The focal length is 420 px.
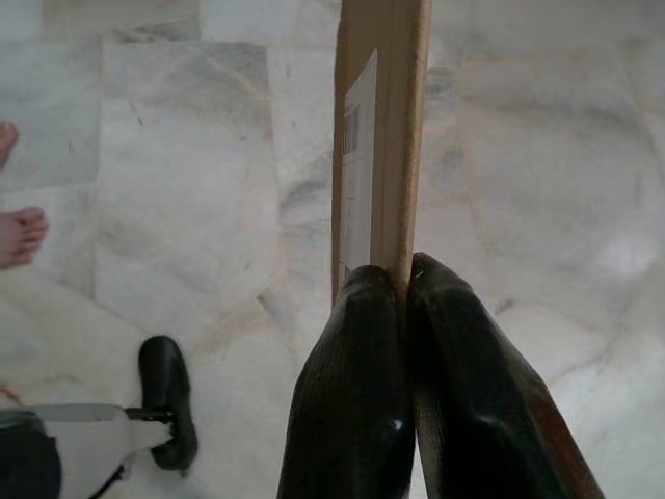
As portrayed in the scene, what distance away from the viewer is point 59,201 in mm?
759

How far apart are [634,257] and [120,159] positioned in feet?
2.955

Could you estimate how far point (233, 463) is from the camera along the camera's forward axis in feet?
2.084

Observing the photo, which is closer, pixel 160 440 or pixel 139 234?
pixel 160 440

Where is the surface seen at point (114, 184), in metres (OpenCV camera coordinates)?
(-0.391, -0.107, 0.756)

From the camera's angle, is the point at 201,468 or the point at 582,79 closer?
the point at 201,468

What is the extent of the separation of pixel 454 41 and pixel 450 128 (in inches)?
7.73

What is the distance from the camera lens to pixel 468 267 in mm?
686

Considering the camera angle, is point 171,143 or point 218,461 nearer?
point 218,461

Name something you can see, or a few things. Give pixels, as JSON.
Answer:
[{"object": "white label", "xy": [355, 177]}]

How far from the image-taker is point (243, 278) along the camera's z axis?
0.697 m

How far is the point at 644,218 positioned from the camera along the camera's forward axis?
0.695m

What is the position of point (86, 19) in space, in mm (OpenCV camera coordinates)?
(-505, -462, 865)

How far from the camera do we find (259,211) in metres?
0.722

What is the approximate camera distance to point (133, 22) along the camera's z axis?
2.775 feet

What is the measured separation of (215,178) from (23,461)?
50.3 centimetres

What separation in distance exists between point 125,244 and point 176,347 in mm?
204

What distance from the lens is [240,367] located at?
665 millimetres
